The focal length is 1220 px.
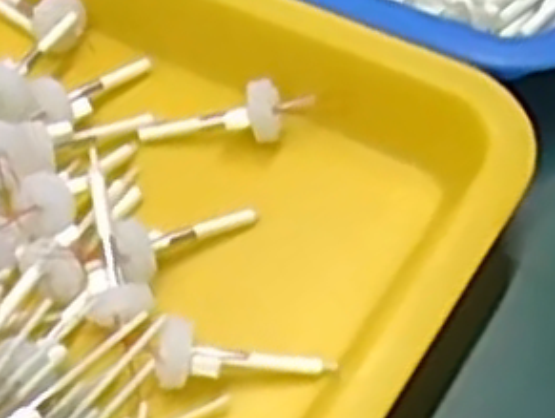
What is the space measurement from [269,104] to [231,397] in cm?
10.2

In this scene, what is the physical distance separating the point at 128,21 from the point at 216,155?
0.204ft

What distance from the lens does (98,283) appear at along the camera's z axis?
1.212 feet

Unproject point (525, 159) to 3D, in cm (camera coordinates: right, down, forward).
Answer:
(7.3, -1.4, 37.4)

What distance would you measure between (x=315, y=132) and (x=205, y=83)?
0.046 metres

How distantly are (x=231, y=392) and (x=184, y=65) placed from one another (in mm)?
129

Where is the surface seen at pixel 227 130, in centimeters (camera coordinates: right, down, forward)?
(-1.7, -2.6, 41.0)

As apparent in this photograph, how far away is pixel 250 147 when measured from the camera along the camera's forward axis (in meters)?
0.413

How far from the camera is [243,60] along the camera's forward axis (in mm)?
422

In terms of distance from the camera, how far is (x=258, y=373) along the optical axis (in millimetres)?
358

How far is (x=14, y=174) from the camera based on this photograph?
0.367 meters

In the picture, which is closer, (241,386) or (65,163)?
(241,386)

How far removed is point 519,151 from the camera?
0.375 metres

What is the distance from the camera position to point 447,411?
36.5 cm

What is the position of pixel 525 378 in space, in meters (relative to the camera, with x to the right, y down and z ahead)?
(0.072, 0.050, 0.367)

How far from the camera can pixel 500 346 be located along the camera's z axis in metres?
0.374

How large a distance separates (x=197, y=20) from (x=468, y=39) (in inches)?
3.60

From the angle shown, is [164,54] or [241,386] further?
[164,54]

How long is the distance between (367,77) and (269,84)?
3.2 centimetres

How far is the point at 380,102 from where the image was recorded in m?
0.402
